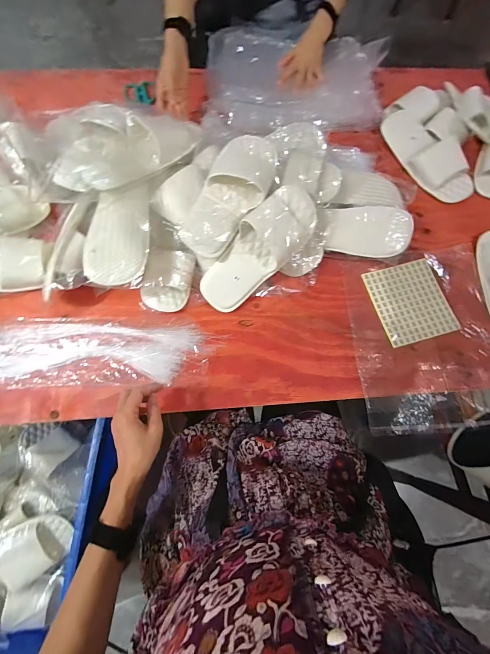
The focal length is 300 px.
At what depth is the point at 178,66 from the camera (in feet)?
2.19

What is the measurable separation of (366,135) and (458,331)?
0.56 m

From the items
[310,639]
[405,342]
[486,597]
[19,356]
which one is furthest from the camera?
[486,597]

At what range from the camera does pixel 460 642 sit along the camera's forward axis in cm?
20.6

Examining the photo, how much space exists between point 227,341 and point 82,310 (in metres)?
0.30

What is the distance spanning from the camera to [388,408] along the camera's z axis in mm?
575

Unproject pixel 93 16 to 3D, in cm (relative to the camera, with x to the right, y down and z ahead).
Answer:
(-88.8, -181.4, 176.2)

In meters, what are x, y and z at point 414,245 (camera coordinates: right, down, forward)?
(0.390, -0.187, 0.695)

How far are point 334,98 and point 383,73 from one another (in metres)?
0.30

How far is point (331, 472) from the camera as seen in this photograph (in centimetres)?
52.9

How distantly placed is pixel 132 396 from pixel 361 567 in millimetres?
337

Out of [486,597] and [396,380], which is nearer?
[396,380]

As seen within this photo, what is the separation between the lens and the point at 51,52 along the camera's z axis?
169.5 cm

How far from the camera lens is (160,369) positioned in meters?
0.56

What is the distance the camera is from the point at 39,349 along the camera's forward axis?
0.56 metres

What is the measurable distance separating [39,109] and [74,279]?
0.54 metres

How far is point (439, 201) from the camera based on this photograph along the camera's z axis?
74.1 cm

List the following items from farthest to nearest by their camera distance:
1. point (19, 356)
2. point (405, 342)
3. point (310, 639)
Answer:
point (405, 342) → point (19, 356) → point (310, 639)

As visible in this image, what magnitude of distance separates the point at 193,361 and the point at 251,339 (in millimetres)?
121

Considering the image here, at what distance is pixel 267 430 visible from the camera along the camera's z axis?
59.9 cm

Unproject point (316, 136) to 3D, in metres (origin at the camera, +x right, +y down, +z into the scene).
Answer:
(0.140, -0.372, 0.590)

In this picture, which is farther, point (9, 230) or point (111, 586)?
point (9, 230)
